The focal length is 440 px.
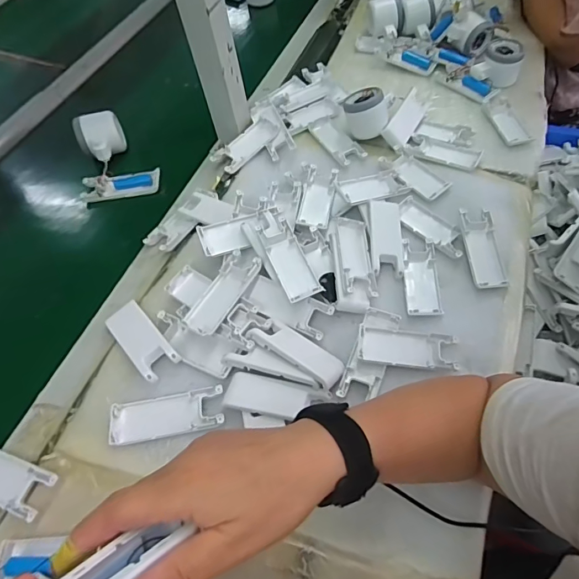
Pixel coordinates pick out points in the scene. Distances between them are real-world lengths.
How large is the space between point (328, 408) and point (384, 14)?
70.0cm

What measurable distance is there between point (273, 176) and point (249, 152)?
0.162 ft

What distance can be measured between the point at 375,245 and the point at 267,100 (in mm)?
300

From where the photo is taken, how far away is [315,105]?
667mm

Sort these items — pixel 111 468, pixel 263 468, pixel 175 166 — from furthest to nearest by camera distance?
pixel 175 166
pixel 111 468
pixel 263 468

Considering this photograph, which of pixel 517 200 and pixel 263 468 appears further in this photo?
pixel 517 200

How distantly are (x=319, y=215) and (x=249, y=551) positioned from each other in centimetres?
41.3

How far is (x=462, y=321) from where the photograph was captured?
463 millimetres

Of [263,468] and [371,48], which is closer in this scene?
[263,468]

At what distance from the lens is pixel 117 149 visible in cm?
65.7

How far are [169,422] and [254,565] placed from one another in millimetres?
149

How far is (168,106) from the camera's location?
74.2 centimetres

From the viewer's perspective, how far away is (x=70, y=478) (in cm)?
43.4

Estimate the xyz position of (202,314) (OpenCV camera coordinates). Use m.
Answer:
(-0.090, 0.025, 0.481)

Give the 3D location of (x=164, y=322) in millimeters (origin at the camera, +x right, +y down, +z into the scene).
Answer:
(-134, 36, 500)

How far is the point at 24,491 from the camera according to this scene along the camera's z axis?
42.6 centimetres

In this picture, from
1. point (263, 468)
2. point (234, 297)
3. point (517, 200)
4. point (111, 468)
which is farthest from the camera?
point (517, 200)

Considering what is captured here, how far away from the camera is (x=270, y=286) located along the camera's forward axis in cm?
50.5

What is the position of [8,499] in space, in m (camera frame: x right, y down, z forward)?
(-0.244, 0.184, 0.421)

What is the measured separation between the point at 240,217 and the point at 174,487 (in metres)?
0.355

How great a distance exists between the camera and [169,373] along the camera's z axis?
0.473m

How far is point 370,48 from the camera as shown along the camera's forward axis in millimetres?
733
